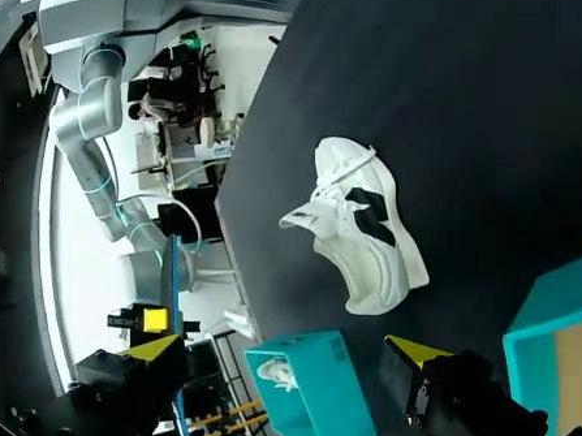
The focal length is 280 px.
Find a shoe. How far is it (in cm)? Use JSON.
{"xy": [349, 214], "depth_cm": 36.1}
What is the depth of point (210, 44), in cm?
338.6
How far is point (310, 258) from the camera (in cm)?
62.7
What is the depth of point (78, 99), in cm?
43.8
